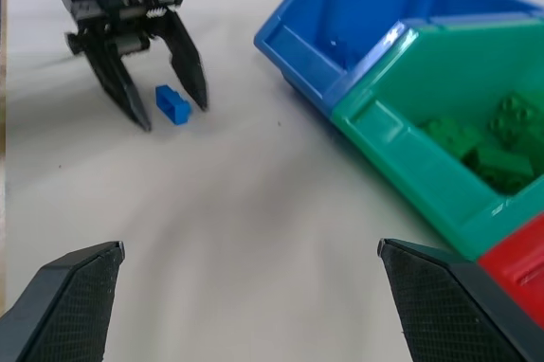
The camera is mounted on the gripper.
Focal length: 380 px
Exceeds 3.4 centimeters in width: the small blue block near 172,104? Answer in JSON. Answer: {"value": false}
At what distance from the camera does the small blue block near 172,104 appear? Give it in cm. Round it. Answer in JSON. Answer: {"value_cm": 26}
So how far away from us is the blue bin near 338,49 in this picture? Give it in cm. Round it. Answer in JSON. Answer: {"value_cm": 32}
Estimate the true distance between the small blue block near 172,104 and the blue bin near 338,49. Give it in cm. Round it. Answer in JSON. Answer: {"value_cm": 16}
